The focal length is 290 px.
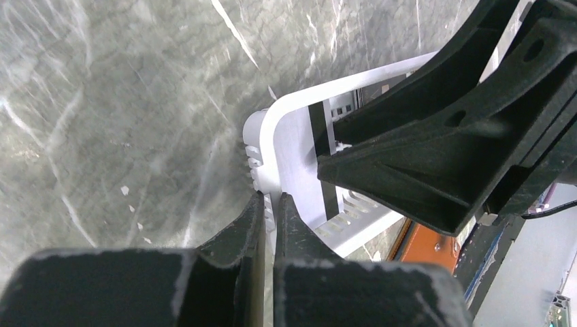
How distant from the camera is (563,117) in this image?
0.102 m

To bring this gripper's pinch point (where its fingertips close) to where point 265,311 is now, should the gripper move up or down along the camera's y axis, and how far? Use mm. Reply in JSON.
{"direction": "down", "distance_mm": 27}

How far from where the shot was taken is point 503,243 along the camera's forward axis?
449 mm

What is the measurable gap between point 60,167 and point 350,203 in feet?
0.575

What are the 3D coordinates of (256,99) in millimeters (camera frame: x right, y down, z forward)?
(-19, -40, 182)

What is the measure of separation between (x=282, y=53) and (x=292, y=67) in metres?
0.011

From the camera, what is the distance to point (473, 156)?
0.442ft

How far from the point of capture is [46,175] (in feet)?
0.418

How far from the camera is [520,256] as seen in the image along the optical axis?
51.5 cm

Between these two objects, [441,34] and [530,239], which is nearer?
[441,34]

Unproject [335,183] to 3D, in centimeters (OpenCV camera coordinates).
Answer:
(2.8, 1.1, 17.3)

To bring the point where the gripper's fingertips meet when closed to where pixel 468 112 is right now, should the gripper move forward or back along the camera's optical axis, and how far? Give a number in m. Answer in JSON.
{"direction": "back", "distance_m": 0.032}

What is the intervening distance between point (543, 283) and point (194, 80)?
2.696 feet

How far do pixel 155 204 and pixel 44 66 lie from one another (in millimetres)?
78

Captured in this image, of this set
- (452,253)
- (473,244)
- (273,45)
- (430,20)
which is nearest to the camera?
(273,45)

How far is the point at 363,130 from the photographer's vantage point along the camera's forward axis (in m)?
0.195

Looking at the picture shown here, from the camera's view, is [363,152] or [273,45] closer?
[363,152]

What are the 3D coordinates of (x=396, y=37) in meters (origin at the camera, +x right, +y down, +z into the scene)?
(0.093, -0.110, 0.250)

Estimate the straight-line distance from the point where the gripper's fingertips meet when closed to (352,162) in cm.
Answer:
4.6

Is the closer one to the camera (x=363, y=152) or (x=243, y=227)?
(x=243, y=227)

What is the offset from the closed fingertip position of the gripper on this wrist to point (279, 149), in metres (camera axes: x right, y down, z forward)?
(0.001, -0.027, 0.028)

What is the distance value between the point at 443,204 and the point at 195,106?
143 mm

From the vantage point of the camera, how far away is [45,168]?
12.7 cm

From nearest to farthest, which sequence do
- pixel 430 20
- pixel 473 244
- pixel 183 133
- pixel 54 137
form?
1. pixel 54 137
2. pixel 183 133
3. pixel 430 20
4. pixel 473 244

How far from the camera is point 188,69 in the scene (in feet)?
0.512

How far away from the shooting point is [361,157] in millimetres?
155

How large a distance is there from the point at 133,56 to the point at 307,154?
0.111m
